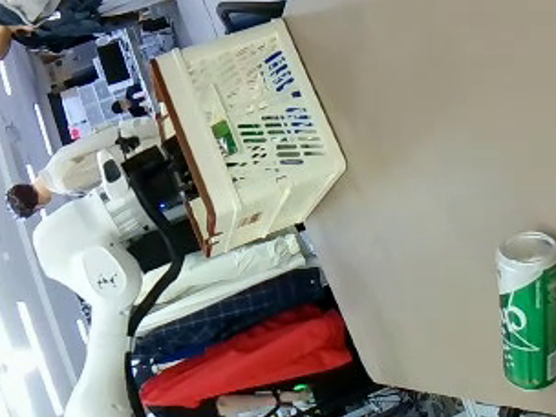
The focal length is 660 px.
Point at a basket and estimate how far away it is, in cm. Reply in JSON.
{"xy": [244, 114], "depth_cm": 88.1}
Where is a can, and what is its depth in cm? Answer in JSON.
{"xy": [529, 260], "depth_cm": 48.7}
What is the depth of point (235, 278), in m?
2.237
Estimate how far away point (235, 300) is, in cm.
227.0
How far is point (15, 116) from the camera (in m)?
5.581
